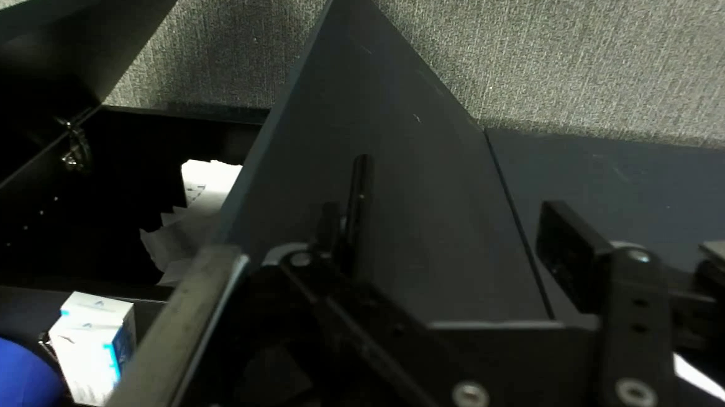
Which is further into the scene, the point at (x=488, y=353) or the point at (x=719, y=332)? the point at (x=719, y=332)
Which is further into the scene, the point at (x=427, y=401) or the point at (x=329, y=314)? the point at (x=329, y=314)
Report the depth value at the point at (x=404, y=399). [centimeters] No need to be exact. roughly 7 cm
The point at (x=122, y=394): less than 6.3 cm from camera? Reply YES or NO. NO
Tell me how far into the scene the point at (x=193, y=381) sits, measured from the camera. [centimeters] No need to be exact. roughly 8 cm
